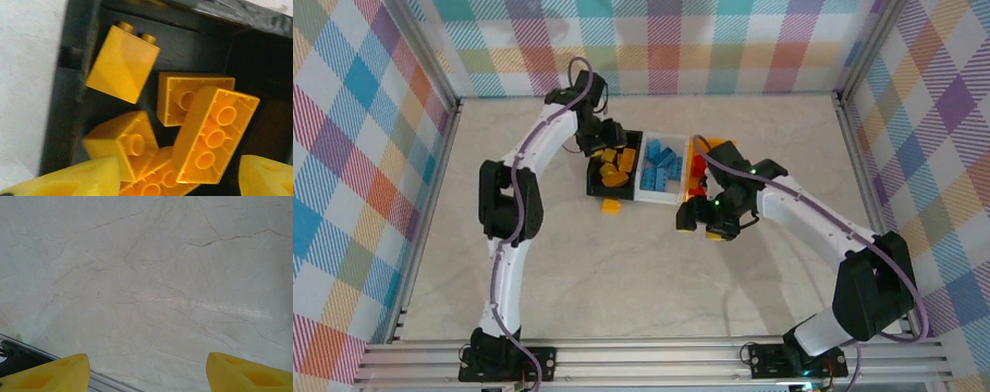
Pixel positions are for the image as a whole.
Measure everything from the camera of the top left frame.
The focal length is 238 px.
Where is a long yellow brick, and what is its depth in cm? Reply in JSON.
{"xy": [214, 134], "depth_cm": 13.8}
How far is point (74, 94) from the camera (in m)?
0.09
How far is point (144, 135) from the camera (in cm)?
14.8
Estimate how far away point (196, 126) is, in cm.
13.2
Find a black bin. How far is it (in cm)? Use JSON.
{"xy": [70, 89], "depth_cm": 8.4}
